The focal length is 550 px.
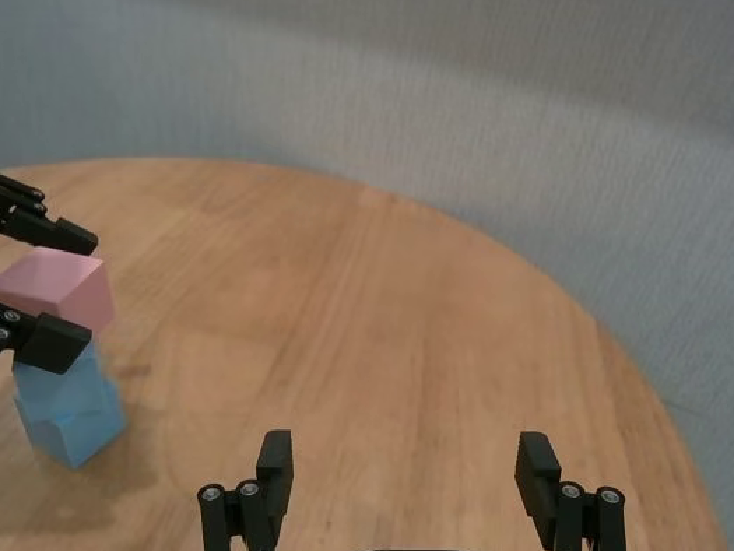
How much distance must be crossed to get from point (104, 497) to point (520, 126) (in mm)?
375

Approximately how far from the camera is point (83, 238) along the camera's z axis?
0.239 m

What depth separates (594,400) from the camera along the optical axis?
31.4 cm

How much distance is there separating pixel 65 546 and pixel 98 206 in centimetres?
29.1

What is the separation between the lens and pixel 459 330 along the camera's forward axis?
1.162ft

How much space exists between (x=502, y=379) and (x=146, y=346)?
0.677 feet

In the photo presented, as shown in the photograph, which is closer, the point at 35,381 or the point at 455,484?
the point at 35,381

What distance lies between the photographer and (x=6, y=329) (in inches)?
6.95

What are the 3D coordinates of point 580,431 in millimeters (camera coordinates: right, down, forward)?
(115, 84, 292)

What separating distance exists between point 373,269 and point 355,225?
64mm

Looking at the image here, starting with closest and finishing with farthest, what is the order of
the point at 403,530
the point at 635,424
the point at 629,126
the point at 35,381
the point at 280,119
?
the point at 35,381 → the point at 403,530 → the point at 635,424 → the point at 629,126 → the point at 280,119

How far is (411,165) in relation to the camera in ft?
1.615

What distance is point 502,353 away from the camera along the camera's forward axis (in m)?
0.340

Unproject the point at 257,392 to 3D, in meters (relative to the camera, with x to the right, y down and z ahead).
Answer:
(-0.058, 0.062, 0.292)

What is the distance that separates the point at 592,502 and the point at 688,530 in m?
0.156

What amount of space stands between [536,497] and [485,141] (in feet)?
1.159

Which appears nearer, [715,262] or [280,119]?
[715,262]

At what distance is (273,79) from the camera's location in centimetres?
51.2

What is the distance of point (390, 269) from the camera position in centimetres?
40.6

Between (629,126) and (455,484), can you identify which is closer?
(455,484)

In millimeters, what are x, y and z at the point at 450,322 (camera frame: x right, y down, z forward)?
(55, 31, 360)

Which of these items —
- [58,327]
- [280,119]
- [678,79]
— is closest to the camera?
[58,327]

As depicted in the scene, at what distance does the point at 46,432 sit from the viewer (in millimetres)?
234
